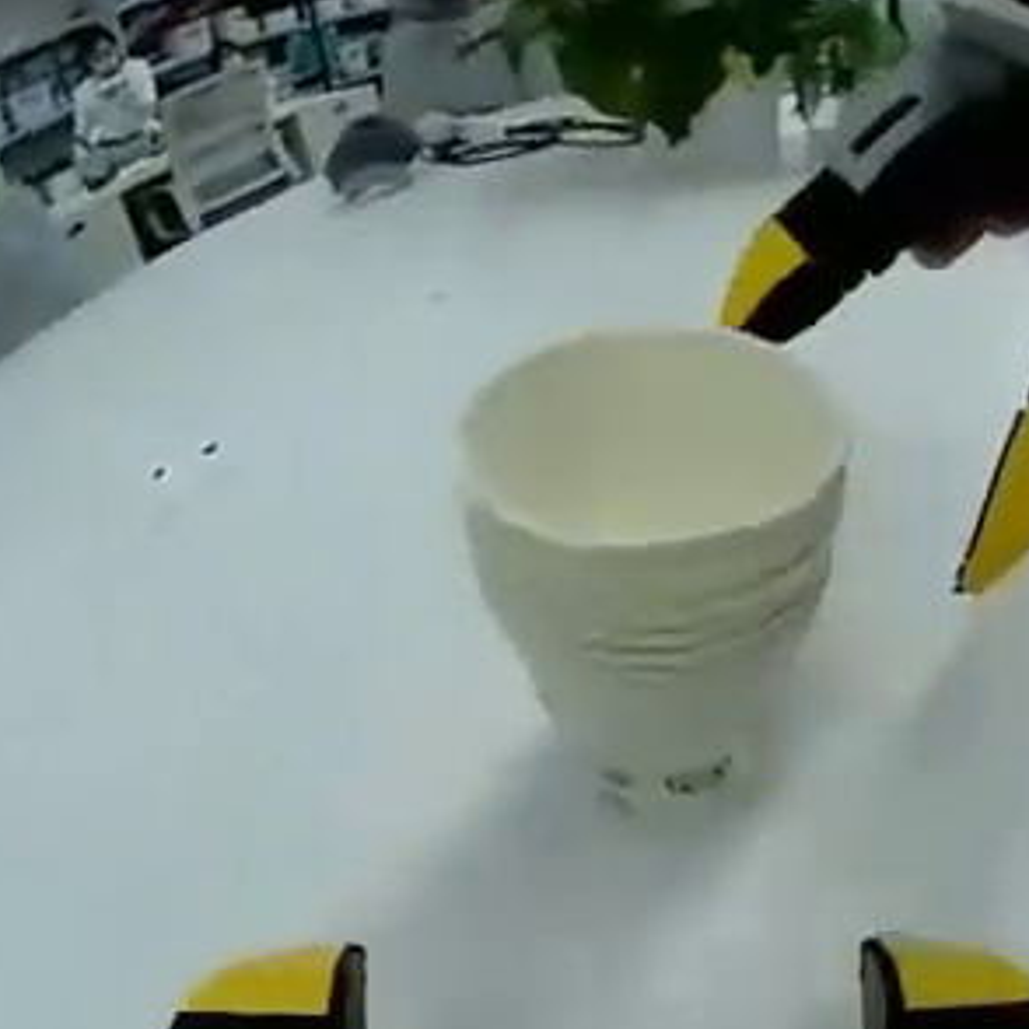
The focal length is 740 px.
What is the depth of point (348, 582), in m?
0.286
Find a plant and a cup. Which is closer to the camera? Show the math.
Plant: at (649, 19), depth ~ 48.8 cm
Cup: at (656, 474), depth ~ 16.9 cm
Comparison: 16.9 < 48.8
Answer: cup
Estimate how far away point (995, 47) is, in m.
0.135
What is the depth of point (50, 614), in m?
0.295
